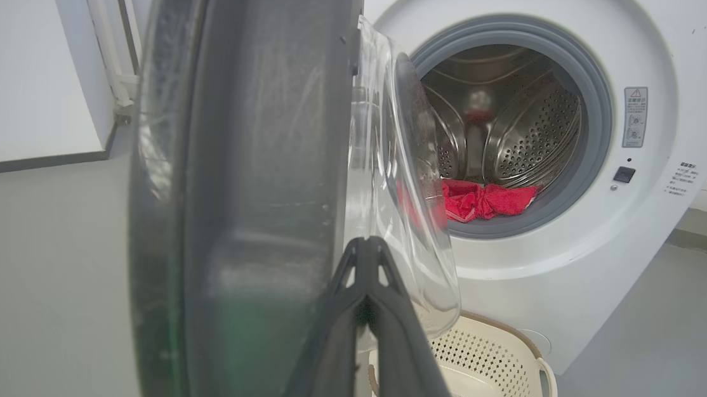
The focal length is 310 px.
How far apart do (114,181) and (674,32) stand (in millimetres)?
1652

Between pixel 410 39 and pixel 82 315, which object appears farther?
pixel 82 315

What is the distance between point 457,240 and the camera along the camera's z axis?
0.55 m

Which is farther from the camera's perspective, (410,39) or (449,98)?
(449,98)

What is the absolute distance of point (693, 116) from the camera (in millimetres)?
350

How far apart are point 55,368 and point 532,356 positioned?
3.039 ft

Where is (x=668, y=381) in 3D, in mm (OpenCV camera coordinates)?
(728, 421, 617)

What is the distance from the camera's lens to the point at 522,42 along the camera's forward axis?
395mm

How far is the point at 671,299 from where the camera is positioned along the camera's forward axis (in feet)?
2.80

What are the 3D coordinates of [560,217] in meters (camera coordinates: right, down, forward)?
(0.334, 0.031, 0.478)

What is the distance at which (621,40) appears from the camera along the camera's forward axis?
358 mm

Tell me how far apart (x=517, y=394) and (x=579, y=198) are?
1.238 ft

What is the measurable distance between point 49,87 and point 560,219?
6.041ft

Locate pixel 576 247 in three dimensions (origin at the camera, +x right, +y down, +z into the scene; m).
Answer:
(0.368, 0.081, 0.482)

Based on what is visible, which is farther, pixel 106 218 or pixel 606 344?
pixel 106 218

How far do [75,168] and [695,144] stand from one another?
1947mm

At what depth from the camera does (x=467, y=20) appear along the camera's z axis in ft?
1.34

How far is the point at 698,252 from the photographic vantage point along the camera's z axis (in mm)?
1081

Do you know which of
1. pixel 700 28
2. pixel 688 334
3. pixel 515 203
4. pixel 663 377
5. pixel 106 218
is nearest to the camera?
pixel 700 28

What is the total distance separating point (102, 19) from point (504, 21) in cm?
197.5

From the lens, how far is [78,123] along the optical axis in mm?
1375

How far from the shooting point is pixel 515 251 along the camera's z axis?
0.53 meters

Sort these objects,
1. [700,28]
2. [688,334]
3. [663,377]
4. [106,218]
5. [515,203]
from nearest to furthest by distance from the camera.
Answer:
1. [700,28]
2. [515,203]
3. [663,377]
4. [688,334]
5. [106,218]
